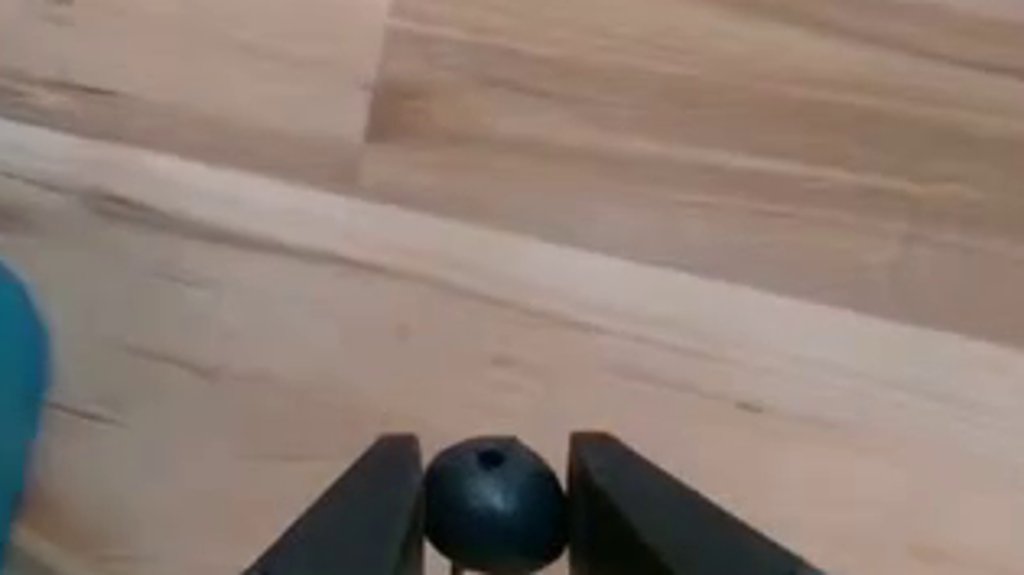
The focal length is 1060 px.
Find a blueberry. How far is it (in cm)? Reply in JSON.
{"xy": [492, 488], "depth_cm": 10.1}
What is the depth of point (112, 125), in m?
0.178
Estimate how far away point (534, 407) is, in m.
0.180
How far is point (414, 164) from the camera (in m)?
0.178
